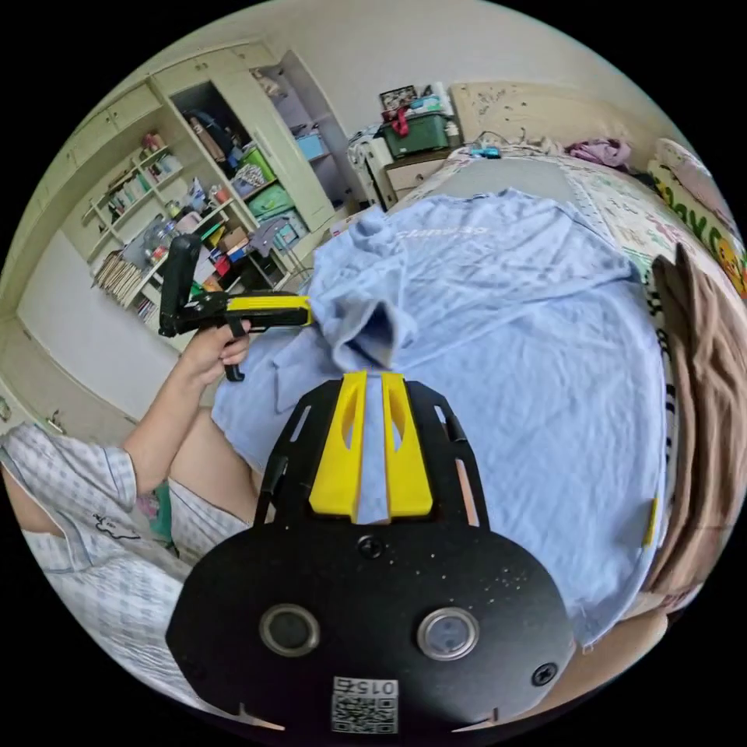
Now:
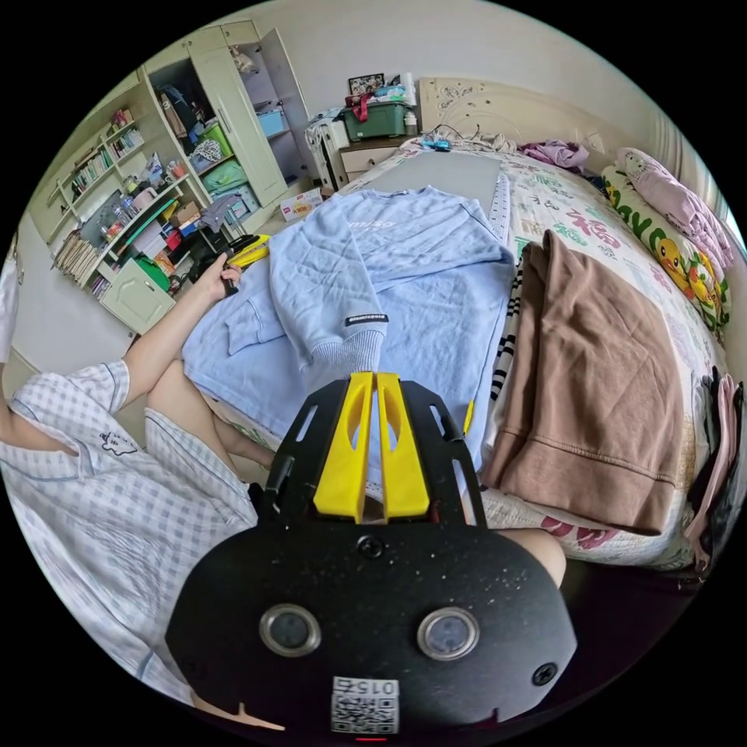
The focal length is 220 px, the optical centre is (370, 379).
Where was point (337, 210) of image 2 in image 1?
[407, 218]
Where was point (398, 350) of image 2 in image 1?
[563, 421]
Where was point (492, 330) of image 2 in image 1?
[659, 380]
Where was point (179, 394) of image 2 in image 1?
[215, 449]
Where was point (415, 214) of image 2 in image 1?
[508, 218]
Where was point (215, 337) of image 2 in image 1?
[260, 381]
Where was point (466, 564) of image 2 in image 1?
on the gripper
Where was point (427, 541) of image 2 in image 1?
on the gripper
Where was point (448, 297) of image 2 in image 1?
[602, 331]
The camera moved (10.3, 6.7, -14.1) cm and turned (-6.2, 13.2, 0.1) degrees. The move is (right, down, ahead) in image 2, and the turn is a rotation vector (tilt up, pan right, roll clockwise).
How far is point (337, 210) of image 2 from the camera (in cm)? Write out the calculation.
Same point in image 1: (407, 218)
Lens distortion: too large to triangulate
Estimated depth ≈ 62.5 cm
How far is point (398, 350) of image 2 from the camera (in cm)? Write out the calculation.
Same point in image 1: (563, 421)
Lens distortion: too large to triangulate
Estimated depth ≈ 35.0 cm
